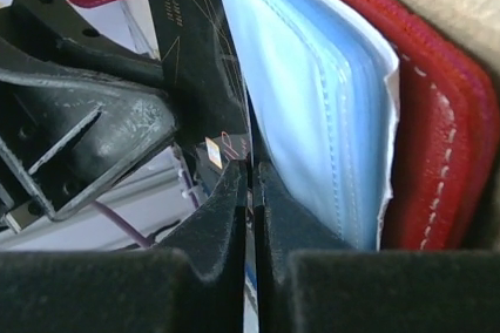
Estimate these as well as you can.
### How far forward until the jaws are level with the black card at pixel <196, 48>?
0.022 metres

### How far are you from the red card holder at pixel <450, 124>? Measure from the fingertips.
0.101 metres

### how much do we shift the wrist sideways to center the fingers on the black card at pixel <196, 48>
0.017 metres to the left

